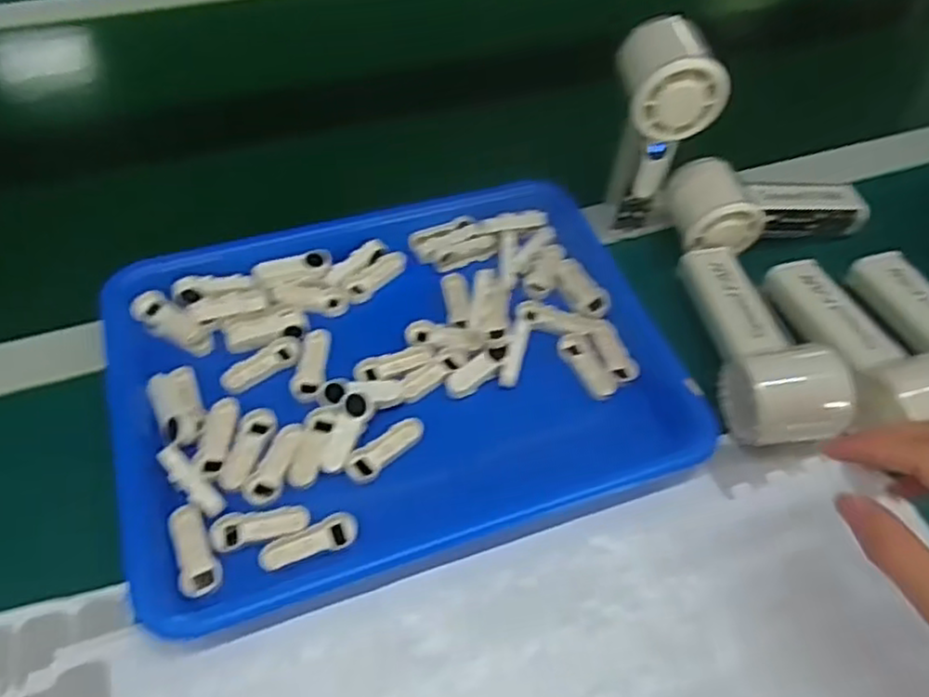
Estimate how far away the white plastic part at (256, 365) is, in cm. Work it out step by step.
Opposite edges: (222, 386), (300, 344)
Real size: about 5.7 cm
Size in pixels = sqrt((300 - 222)^2 + (386 - 344)^2) = 89 px
Focal length: about 690 px
Distance from the camera = focal length * real size / size in pixels = 690 * 5.7 / 89 = 44.2 cm
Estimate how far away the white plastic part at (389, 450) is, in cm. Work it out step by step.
Opposite edges: (349, 477), (418, 419)
Real size: about 5.3 cm
Size in pixels = sqrt((418 - 349)^2 + (477 - 419)^2) = 90 px
Distance from the camera = focal length * real size / size in pixels = 690 * 5.3 / 90 = 40.6 cm
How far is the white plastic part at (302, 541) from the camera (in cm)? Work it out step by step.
Opposite edges: (259, 565), (357, 522)
Real size: about 5.8 cm
Size in pixels = sqrt((357 - 259)^2 + (565 - 522)^2) = 107 px
Distance from the camera = focal length * real size / size in pixels = 690 * 5.8 / 107 = 37.4 cm
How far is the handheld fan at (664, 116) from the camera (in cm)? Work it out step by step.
Opposite edges: (654, 18), (639, 228)
Real size: about 14.7 cm
Size in pixels = sqrt((654 - 639)^2 + (228 - 18)^2) = 211 px
Distance from the camera = focal length * real size / size in pixels = 690 * 14.7 / 211 = 48.1 cm
